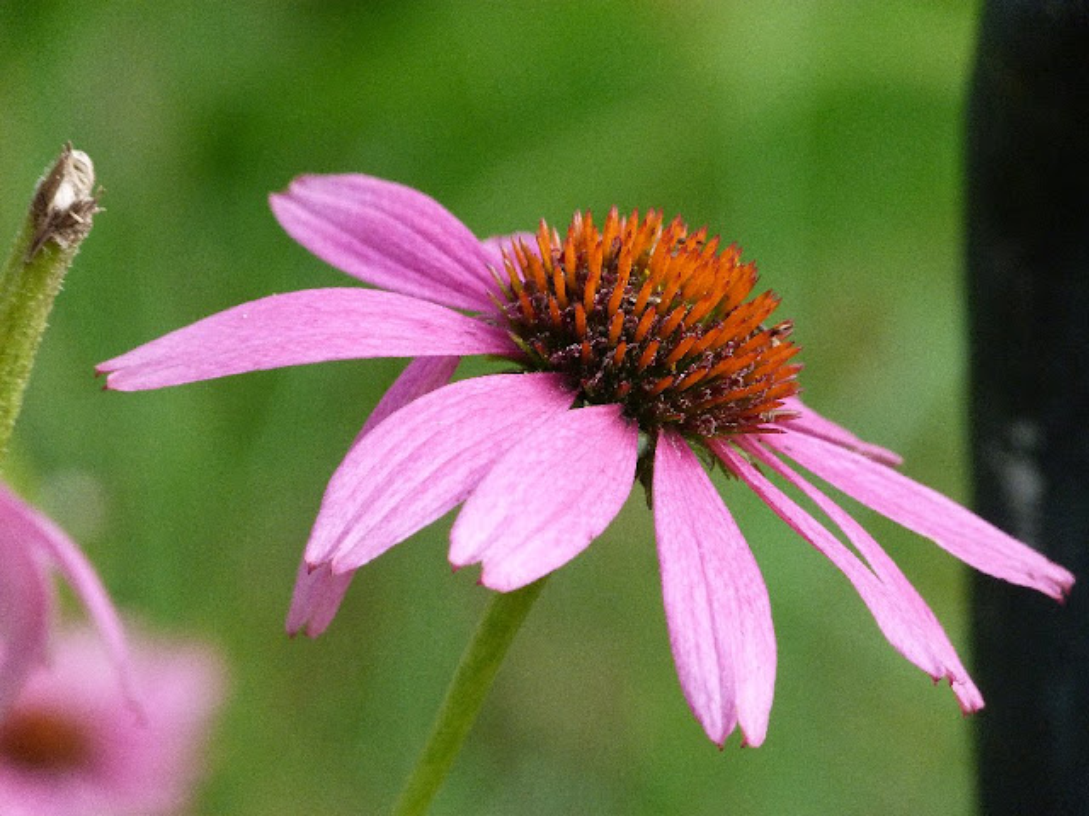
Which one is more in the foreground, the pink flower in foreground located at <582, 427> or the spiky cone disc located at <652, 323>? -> The pink flower in foreground
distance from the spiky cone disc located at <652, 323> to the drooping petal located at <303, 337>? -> 5.4 centimeters
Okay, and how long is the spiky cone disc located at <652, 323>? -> 3.4 centimeters
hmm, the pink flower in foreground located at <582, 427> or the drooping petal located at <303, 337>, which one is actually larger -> The pink flower in foreground
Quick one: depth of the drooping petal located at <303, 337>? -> 19.4 centimeters
